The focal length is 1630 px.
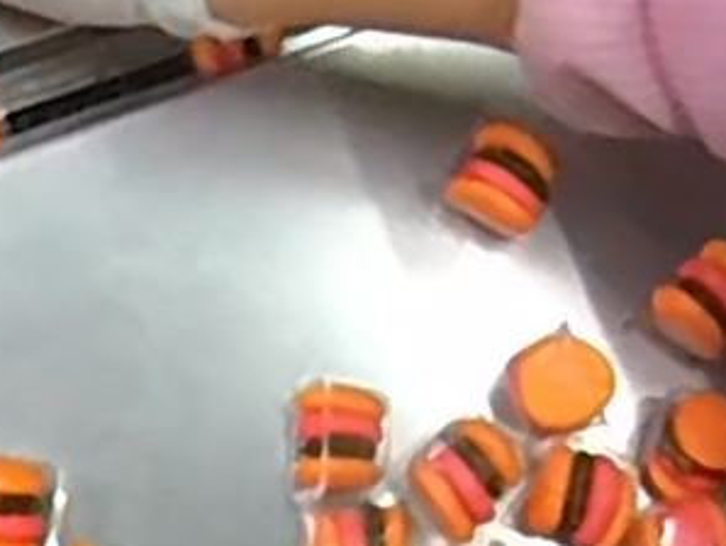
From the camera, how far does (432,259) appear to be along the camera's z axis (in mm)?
541

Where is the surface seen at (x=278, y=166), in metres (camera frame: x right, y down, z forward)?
(-0.028, -0.035, 0.536)

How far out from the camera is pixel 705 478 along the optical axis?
508mm

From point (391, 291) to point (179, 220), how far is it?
0.07m

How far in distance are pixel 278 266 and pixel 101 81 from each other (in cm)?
9.9

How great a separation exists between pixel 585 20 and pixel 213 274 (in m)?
0.18

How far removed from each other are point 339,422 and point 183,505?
0.218ft

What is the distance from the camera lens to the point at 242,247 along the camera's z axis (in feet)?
1.76

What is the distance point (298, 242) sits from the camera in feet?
1.76

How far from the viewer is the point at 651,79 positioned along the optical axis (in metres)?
0.41

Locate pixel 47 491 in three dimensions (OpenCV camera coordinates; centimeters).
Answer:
(-9.6, 6.6, 49.9)

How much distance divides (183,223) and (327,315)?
0.06 m

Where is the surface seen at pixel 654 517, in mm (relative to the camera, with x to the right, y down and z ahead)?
(91, 76, 510)

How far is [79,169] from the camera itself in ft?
1.74

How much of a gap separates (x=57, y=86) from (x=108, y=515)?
0.15 meters

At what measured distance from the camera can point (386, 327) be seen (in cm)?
54.1

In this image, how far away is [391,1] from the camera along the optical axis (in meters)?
0.44

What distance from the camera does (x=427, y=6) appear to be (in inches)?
17.18
